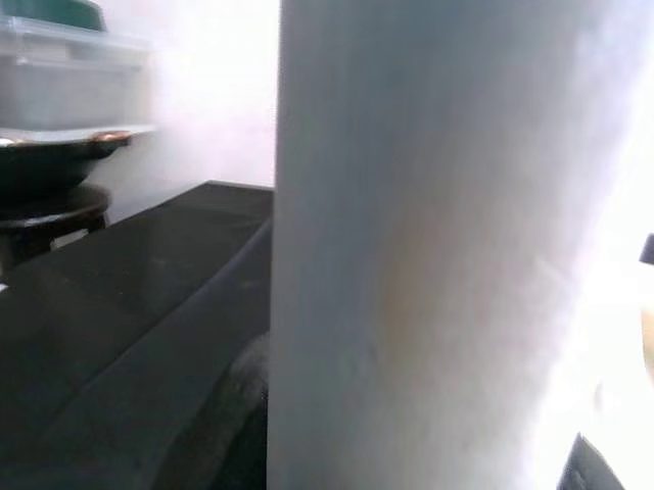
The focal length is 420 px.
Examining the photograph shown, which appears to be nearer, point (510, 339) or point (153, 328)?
point (510, 339)

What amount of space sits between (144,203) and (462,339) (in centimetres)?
89.3

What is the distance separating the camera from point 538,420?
0.205 feet

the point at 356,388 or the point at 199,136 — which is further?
the point at 199,136

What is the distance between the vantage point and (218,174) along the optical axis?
83.9 centimetres

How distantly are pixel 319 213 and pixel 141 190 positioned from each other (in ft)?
2.906

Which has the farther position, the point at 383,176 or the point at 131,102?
the point at 131,102

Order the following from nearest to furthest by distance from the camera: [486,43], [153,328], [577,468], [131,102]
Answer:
[486,43]
[577,468]
[153,328]
[131,102]

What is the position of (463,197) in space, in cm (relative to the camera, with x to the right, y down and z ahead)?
(1.7, -0.5, 5.0)

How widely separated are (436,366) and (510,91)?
0.037 metres

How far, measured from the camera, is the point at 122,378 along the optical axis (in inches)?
11.34

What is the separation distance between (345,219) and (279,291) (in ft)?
0.059

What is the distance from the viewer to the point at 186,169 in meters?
0.839

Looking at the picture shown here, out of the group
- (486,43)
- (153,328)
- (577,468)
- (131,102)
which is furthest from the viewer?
(131,102)

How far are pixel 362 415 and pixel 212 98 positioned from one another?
83.1 cm

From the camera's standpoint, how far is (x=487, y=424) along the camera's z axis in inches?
2.44

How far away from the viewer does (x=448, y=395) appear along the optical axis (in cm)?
6.0

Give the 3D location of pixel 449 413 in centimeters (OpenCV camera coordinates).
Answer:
(1.8, 2.6, 6.1)

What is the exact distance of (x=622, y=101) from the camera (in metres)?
0.046

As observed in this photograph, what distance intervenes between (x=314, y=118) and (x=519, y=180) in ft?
0.087

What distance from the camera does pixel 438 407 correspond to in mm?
61

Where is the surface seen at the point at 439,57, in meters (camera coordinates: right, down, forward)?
(0.013, -0.021, 0.047)

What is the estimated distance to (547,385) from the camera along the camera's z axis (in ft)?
0.198
